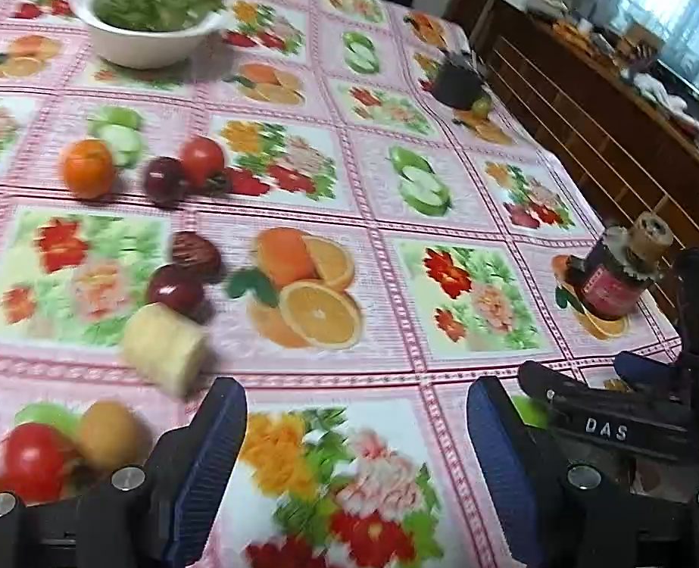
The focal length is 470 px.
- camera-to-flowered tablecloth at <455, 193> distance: 38.7cm
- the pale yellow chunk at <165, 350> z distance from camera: 18.3cm
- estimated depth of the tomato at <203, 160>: 27.2cm
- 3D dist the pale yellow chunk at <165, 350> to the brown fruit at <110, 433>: 4.3cm
